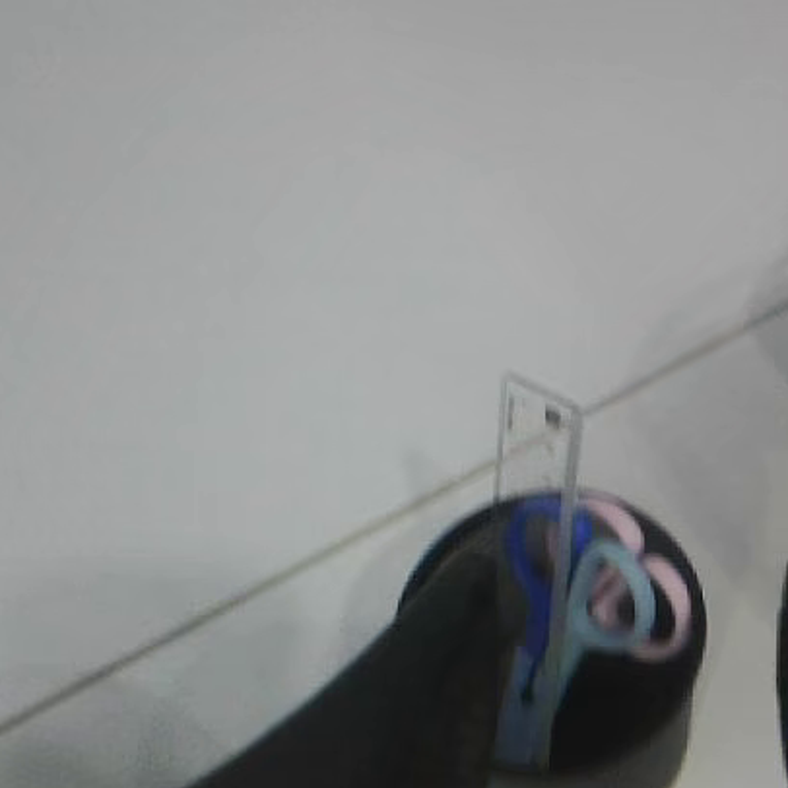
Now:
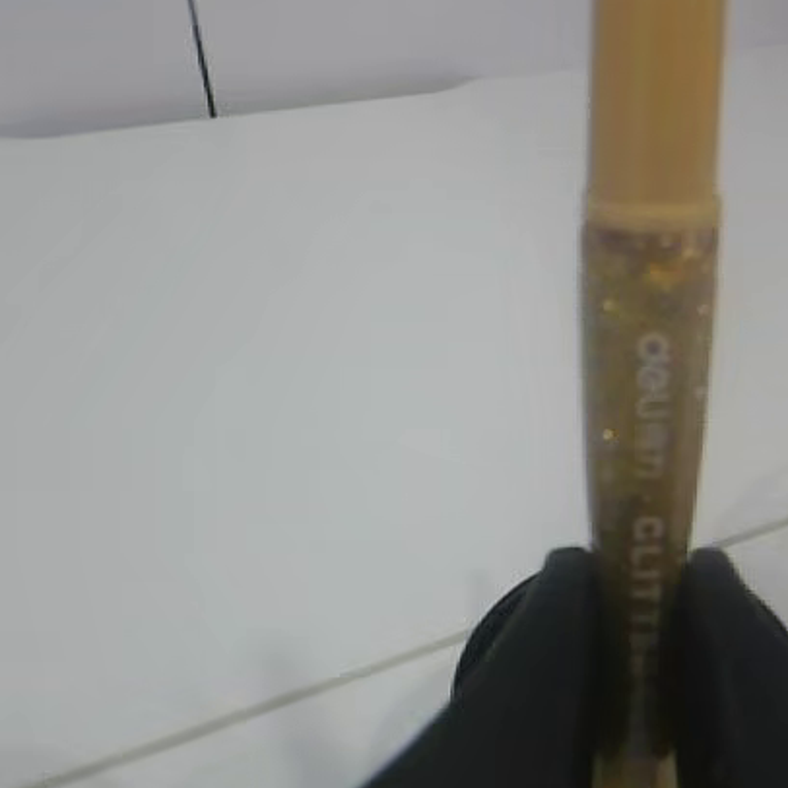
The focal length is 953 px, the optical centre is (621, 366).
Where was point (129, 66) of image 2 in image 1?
out of view
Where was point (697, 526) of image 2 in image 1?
[616, 368]
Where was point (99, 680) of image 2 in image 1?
[85, 592]
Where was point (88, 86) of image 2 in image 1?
out of view
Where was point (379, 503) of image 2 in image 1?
[310, 380]
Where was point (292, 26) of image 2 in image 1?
out of view
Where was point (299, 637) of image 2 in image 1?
[260, 528]
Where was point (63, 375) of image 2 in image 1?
out of view
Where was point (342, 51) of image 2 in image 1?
out of view
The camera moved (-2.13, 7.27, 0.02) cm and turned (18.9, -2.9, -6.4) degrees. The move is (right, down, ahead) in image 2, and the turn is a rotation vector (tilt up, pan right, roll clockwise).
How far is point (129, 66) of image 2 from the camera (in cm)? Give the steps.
Same point in image 1: out of view, so can't triangulate
Estimated depth ≈ 73.9 cm
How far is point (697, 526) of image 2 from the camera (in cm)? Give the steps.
Same point in image 1: (616, 368)
Lens distortion: small
Corrected for the turn = (616, 368) rotated by (-18.9, 2.9, 6.4) degrees = (647, 696)
Parallax in y = 696 - 526 = 170 px
Pixels from centre = 696 - 366 = 330 px
Depth = (focal length × move down - pixels from centre × move ahead) / parallax = (953 × 7.27 - 330 × 0.02) / 170 = (6928.31 - 6.6) / 170 = 6921.71 / 170 = 40.7 cm
